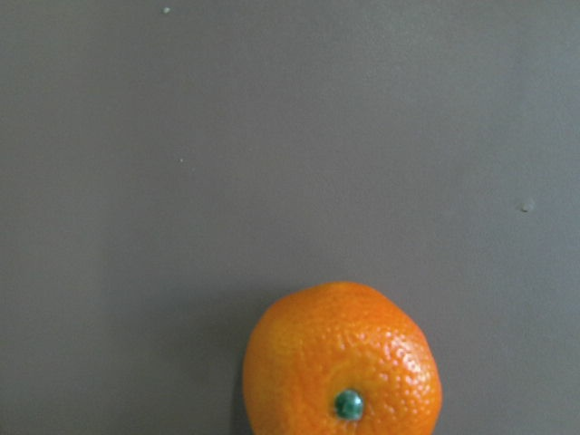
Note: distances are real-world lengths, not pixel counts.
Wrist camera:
- What's the as-the-crow-flies distance from the spot at <448, 397> to the spot at <330, 254>?
- roughly 8.3 centimeters
- What's the z-distance of the spot at <448, 397> from the camera?
- roughly 18.8 centimeters
- How far does the camera sit from the spot at <300, 125>?
- roughly 19.5 centimeters
- How far is the spot at <105, 47> from where the picture was taken?
- roughly 20.0 centimeters
- Say the depth of the spot at <499, 325>.
- roughly 18.9 centimeters
- Give me the depth of the spot at <93, 106>.
- roughly 19.9 centimeters
- The spot at <3, 193> closer than 10 centimeters to the lens?
- no
